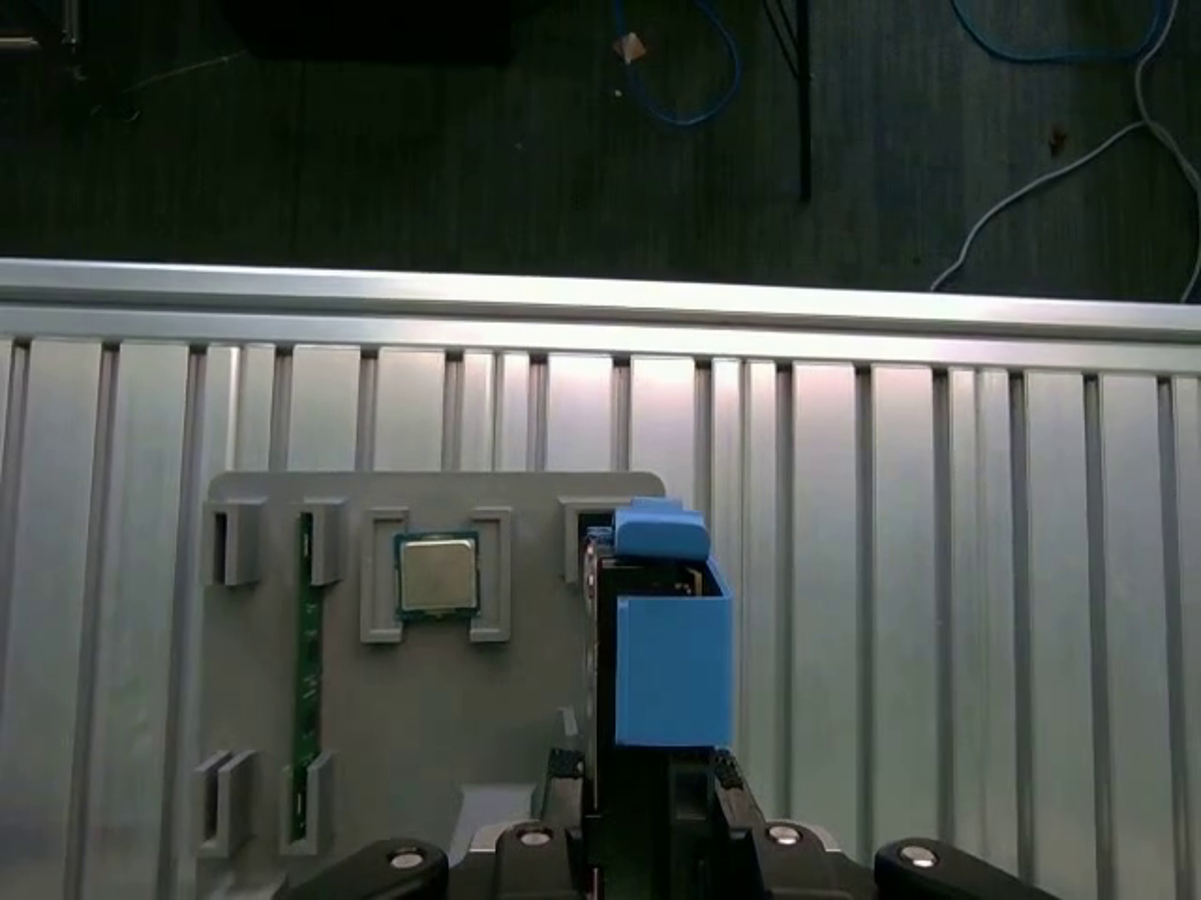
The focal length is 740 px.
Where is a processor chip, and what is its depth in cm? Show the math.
Position in the image: (436, 563)
Opposite edges: (434, 534), (439, 615)
Span in the image = sqrt((439 - 434)**2 + (615 - 534)**2) = 81 px
True span ~ 3.5 cm
Distance = focal length * true span / span in the image = 740 * 3.5 / 81 = 32.0 cm
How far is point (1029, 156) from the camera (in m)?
1.258
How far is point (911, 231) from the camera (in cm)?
122.9
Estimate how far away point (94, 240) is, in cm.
113.6
